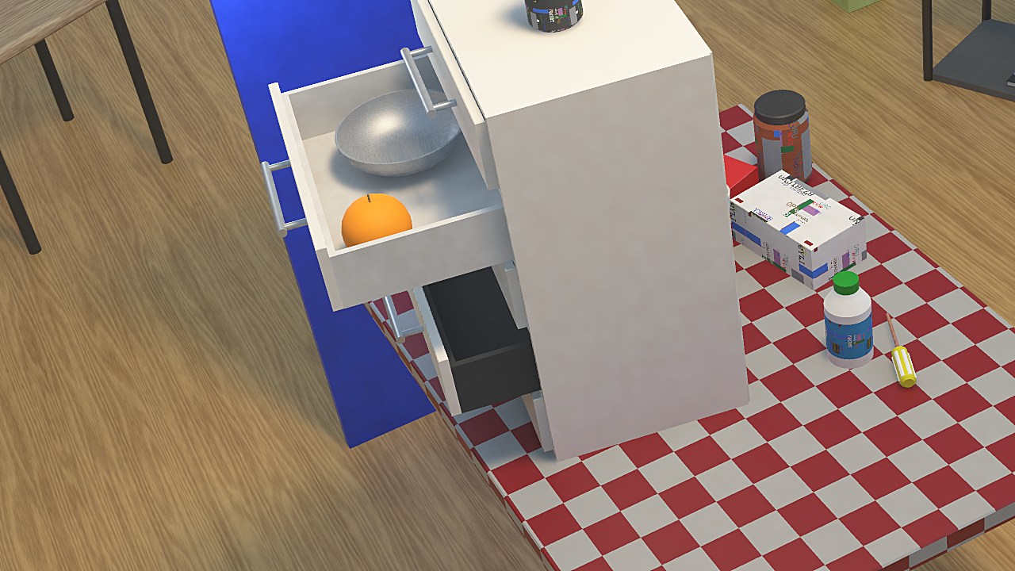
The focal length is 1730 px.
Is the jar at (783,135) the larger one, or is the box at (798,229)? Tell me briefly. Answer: In real life, the box.
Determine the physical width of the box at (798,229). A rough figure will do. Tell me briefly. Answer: Close to 0.1 metres.
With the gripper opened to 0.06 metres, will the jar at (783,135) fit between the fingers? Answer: no
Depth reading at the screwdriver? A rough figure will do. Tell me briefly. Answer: Around 2.1 metres.
